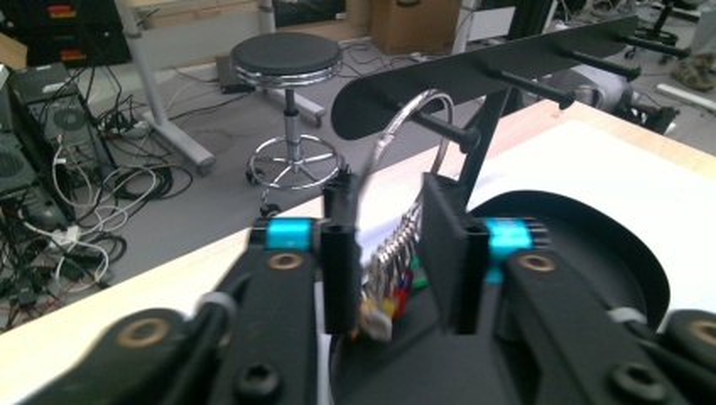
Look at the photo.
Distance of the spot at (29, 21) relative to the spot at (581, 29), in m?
2.600
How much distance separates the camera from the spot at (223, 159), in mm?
1491
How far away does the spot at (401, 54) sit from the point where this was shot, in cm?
248.8
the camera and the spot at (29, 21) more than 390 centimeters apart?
nope
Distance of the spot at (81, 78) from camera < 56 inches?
nope
